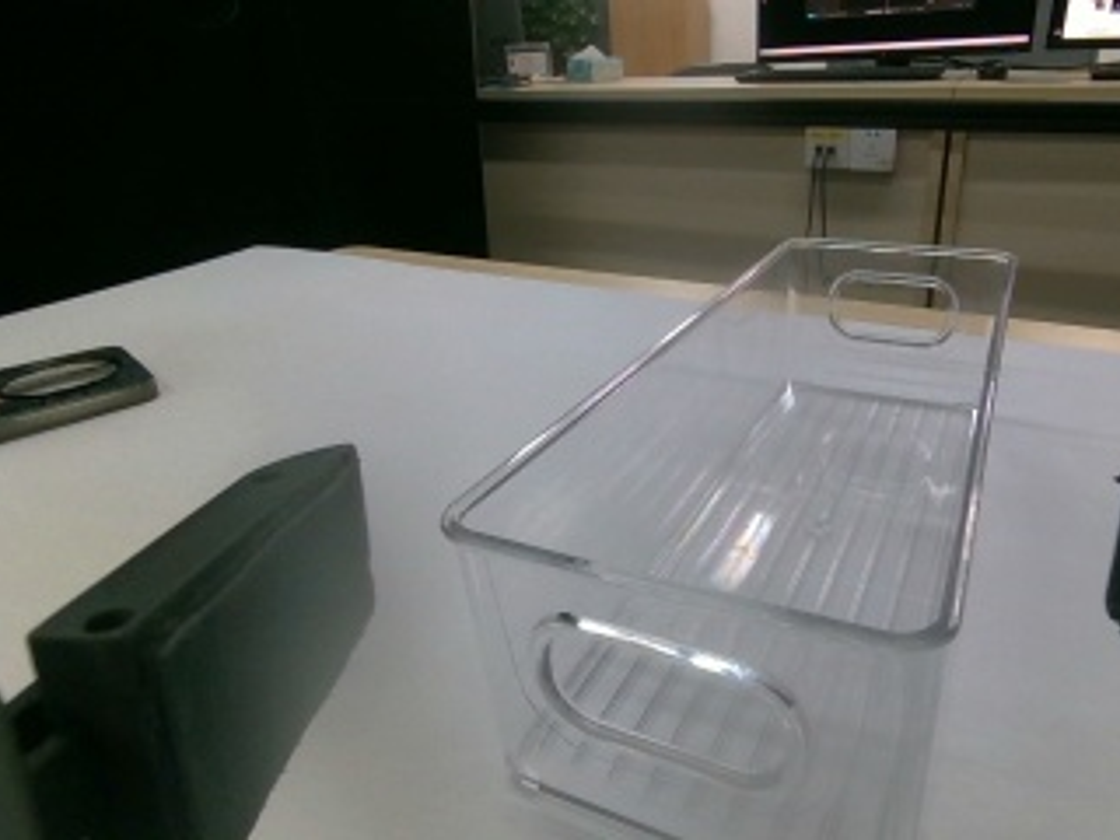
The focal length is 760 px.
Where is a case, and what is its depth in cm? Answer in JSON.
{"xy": [712, 540], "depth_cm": 26.5}
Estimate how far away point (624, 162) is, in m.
1.663
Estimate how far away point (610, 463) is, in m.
0.216
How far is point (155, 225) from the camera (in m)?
1.107
